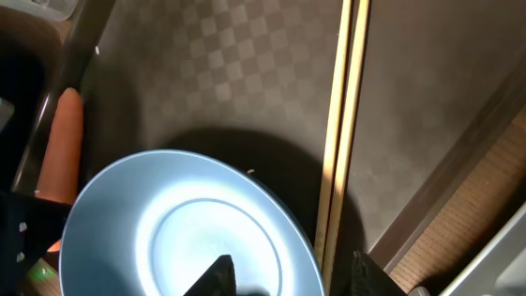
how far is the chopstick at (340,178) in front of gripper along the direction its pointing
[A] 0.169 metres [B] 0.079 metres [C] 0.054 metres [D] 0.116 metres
[D]

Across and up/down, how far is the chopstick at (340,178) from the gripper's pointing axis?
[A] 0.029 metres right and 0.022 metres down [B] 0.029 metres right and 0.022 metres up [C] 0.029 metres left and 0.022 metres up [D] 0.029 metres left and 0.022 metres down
[A]

